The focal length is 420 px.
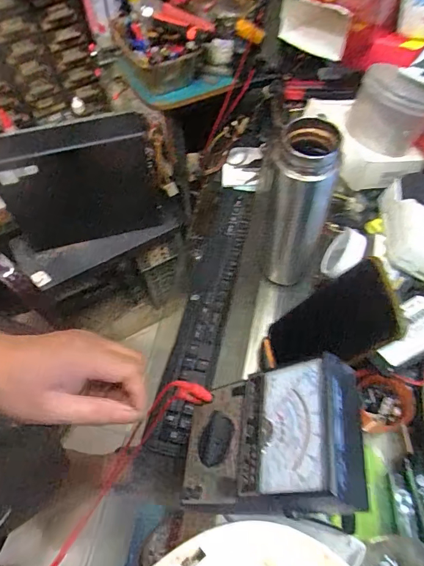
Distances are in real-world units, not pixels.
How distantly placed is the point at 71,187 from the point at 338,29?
66.1cm

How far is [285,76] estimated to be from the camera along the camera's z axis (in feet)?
2.139

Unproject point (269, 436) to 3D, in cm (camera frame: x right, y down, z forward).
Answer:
(4.8, 12.8, 35.2)

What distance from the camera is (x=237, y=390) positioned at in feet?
1.335

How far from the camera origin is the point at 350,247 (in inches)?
17.71

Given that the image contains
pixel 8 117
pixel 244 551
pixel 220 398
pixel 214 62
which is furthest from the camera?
pixel 8 117

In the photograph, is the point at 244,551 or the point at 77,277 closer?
the point at 244,551

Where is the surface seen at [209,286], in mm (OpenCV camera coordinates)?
(-5, 6, 700)

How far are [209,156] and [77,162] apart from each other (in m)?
0.294

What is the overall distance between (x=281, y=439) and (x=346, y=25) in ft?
1.541

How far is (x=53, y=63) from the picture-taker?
0.903 m

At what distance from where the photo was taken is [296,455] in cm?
32.6

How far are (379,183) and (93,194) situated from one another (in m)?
0.675

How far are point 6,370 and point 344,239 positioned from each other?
1.167ft

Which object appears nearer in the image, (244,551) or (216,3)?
(244,551)

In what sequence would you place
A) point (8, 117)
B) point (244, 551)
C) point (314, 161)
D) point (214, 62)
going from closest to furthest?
point (244, 551) → point (314, 161) → point (214, 62) → point (8, 117)

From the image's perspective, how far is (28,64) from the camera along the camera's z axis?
0.890 metres

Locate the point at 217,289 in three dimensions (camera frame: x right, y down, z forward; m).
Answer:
(0.008, 0.010, 0.684)

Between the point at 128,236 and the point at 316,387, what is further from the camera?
the point at 128,236

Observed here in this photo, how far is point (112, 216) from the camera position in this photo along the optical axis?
1026mm

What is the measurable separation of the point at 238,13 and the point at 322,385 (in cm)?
68.0

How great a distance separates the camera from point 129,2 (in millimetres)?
777

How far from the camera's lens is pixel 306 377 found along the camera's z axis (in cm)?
35.8
